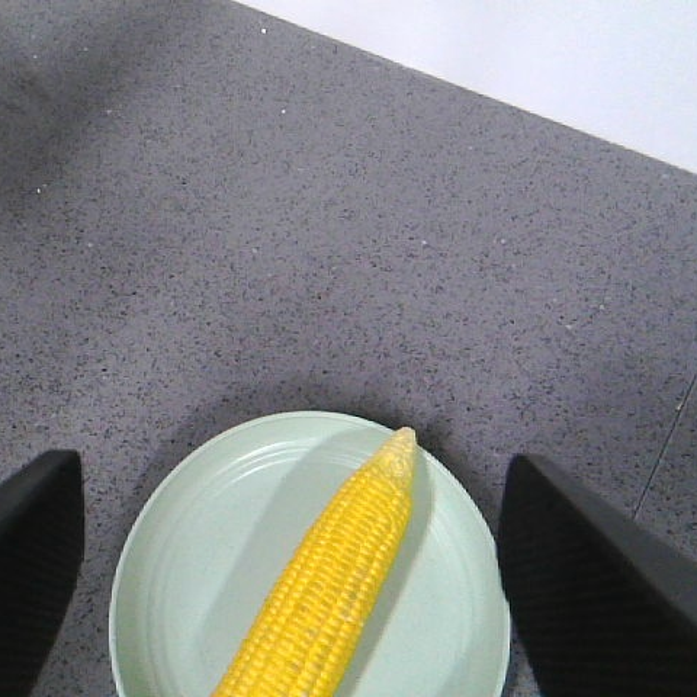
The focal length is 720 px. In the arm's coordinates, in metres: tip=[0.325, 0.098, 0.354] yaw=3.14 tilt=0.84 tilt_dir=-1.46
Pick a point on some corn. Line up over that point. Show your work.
Corn: pixel (299, 645)
Where the gripper would land: (348, 624)
Gap right in the picture ≈ -0.021 m
Gap up in the picture ≈ -0.009 m
Picture right, in the arm's axes = (cos(yaw), sin(yaw)) = (cos(3.14), sin(3.14)) = (-1.000, 0.002)
Picture up, in the arm's axes = (-sin(yaw), cos(yaw)) = (-0.002, -1.000)
Move = gap right × picture right + gap up × picture up = -0.021 × (-1.000, 0.002) + (-0.009) × (-0.002, -1.000) = (0.021, 0.009) m
New position = tip + move = (0.325, 0.098) + (0.021, 0.009) = (0.346, 0.107) m
Length of the move = √(0.021² + 0.009²) = 0.023 m
Lined up to begin with (within 0.02 m)? 0.023 ≥ 0.02, so no
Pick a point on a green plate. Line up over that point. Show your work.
Green plate: pixel (218, 530)
Where the gripper would land: (348, 624)
Gap right in the picture ≈ -0.070 m
Gap up in the picture ≈ 0.049 m
Picture right, in the arm's axes = (cos(yaw), sin(yaw)) = (cos(3.14), sin(3.14)) = (-1.000, 0.002)
Picture up, in the arm's axes = (-sin(yaw), cos(yaw)) = (-0.002, -1.000)
Move = gap right × picture right + gap up × picture up = -0.070 × (-1.000, 0.002) + 0.049 × (-0.002, -1.000) = (0.070, -0.049) m
New position = tip + move = (0.325, 0.098) + (0.070, -0.049) = (0.395, 0.049) m
Length of the move = √(0.070² + (-0.049)²) = 0.085 m
Lined up to begin with (within 0.02 m)? 0.085 ≥ 0.02, so no
